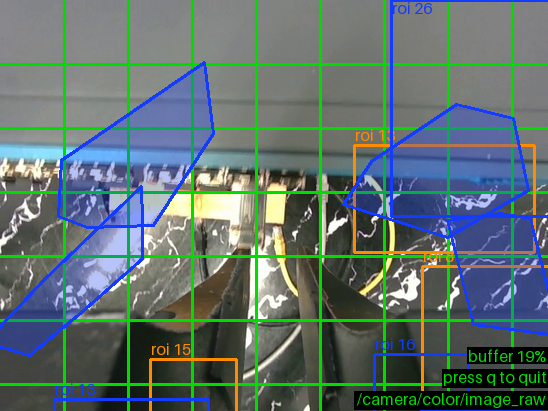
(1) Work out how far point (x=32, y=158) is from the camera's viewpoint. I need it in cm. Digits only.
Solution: 11.6
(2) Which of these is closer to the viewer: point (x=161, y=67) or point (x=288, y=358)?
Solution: point (x=161, y=67)
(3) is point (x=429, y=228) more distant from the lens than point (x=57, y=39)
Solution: Yes
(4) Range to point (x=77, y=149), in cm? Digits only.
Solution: 11.1
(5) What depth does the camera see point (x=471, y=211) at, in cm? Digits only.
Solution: 42.5
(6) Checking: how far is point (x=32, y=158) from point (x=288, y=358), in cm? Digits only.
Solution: 39.9
